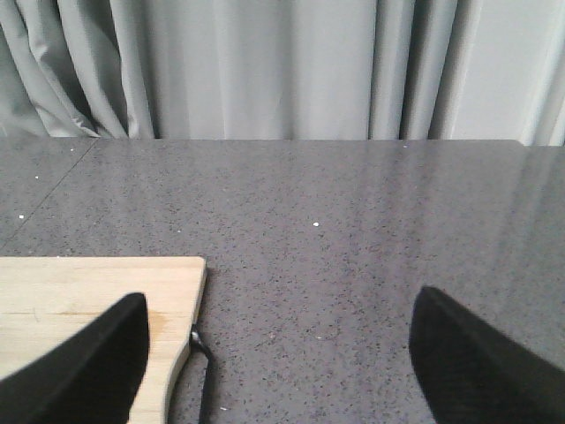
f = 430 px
1. Given 40 cm, is the surface at (440, 132) nearer the camera than that?
no
2. does the surface at (48, 224) sit closer to the lens than the surface at (94, 35) does
yes
3. Can you see whether the surface at (290, 328) or the surface at (499, 118) is farther from the camera?
surface at (499, 118)
4. Along the viewing direction, how far away is the surface at (279, 391)? Answer in centimeters. Number only.
31.3
5. If you measured straight from the surface at (104, 140) to the surface at (440, 132) with a ruler, what would you get? Answer in centimeters. Number only.
54.5
6. Please tell me the depth of the surface at (104, 140) as seen from the camera. Answer in centimeters. Number only.
68.7
